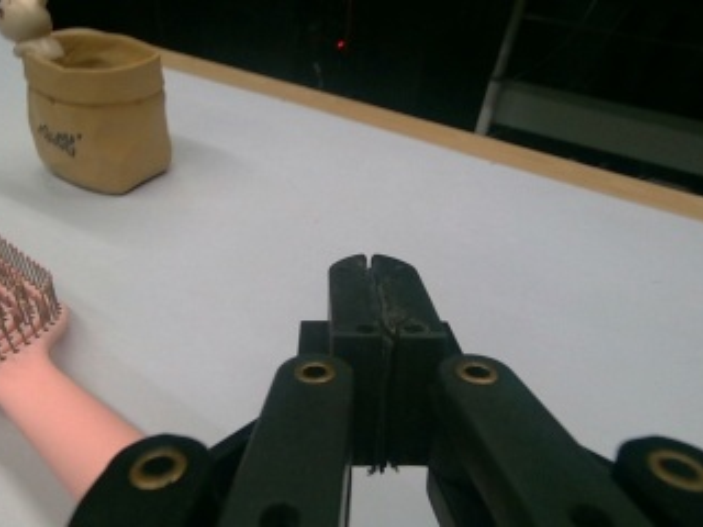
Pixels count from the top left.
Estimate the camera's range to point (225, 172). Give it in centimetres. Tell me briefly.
Maybe 32.9 centimetres.
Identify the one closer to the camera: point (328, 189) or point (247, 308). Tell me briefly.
Looks like point (247, 308).
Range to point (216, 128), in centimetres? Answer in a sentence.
The camera is 38.4 centimetres from point (216, 128).
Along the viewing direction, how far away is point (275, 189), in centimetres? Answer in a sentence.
It's about 31.7 centimetres away.
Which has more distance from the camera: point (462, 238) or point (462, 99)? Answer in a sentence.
I'd go with point (462, 99).
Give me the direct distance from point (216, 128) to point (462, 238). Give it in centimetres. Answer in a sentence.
They're about 22.0 centimetres apart.
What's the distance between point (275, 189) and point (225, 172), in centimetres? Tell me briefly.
Looks like 4.2 centimetres.
